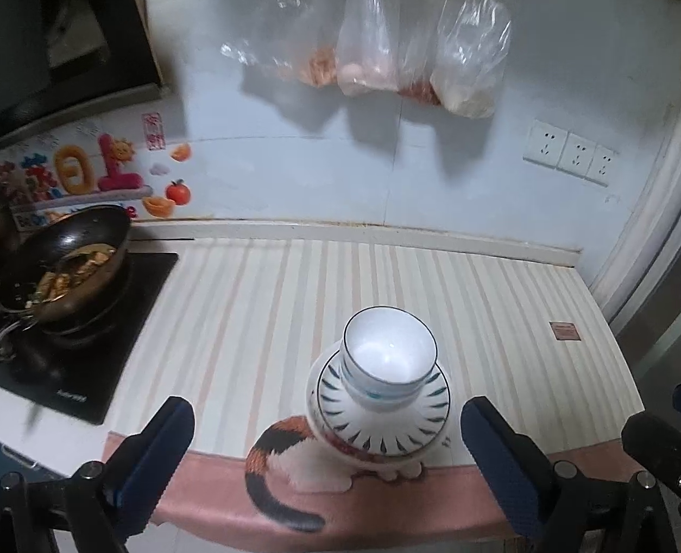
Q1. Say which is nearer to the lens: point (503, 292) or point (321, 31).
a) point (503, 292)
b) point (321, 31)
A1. b

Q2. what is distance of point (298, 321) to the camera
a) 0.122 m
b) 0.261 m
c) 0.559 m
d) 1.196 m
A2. c

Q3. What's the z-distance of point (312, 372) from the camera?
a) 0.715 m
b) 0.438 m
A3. b

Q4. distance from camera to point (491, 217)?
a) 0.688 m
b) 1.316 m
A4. a

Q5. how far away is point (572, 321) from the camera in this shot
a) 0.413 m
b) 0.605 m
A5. b

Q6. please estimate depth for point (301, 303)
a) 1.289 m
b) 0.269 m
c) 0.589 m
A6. c

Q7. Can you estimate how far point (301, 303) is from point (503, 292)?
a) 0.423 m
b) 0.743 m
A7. a

